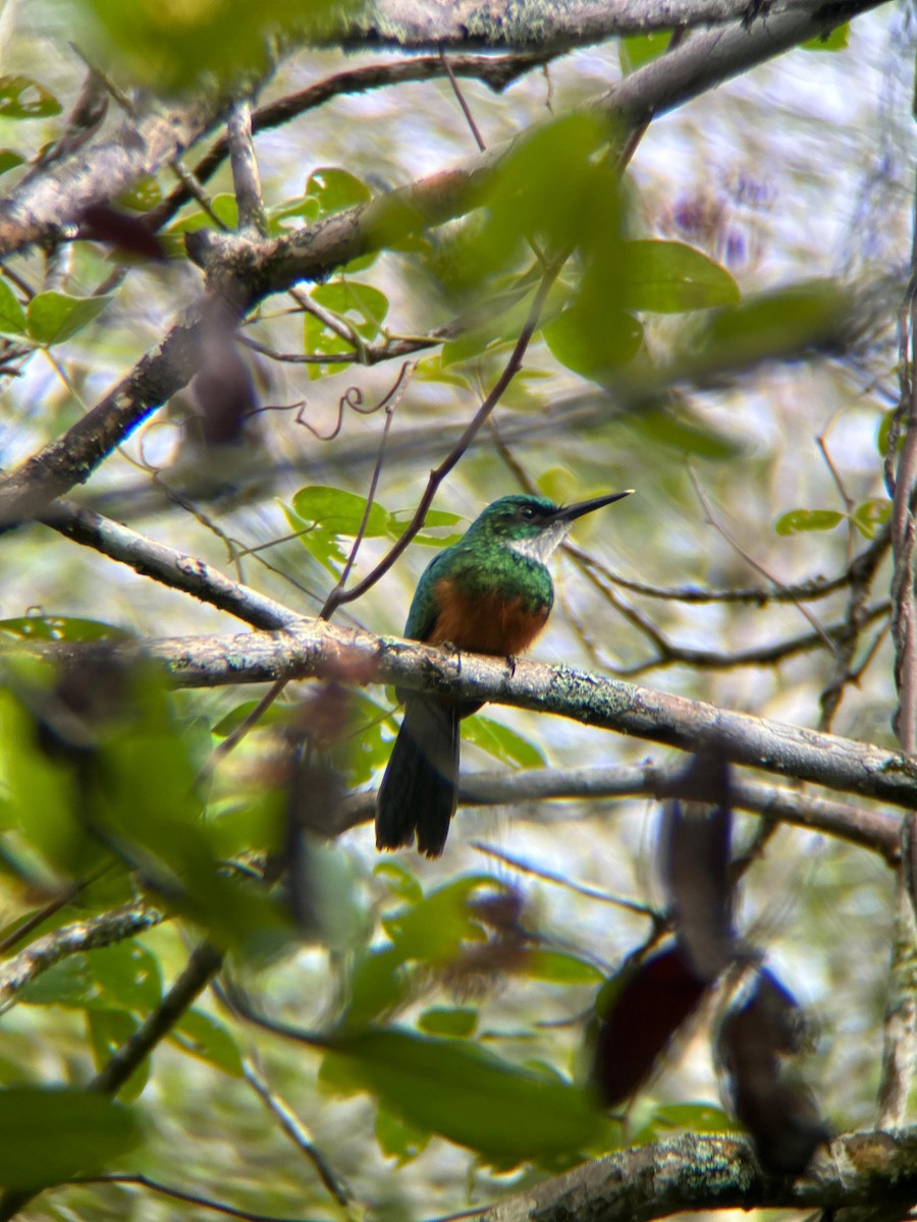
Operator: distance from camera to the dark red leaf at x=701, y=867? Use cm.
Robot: 59 centimeters
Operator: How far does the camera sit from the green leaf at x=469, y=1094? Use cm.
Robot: 57 centimeters
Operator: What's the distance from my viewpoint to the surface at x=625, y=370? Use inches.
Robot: 22 inches
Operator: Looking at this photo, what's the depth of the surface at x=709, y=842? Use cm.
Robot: 58 centimeters
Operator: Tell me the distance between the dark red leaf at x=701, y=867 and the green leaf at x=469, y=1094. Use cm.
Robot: 11 centimeters
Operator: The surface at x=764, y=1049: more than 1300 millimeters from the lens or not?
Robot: No
